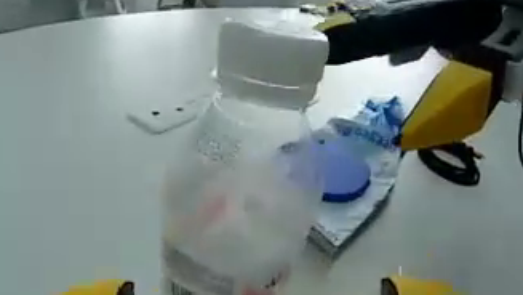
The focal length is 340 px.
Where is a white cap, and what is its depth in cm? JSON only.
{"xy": [271, 61], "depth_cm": 8.6}
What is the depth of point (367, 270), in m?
0.24
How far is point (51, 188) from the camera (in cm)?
25.2
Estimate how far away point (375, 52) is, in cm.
19.2
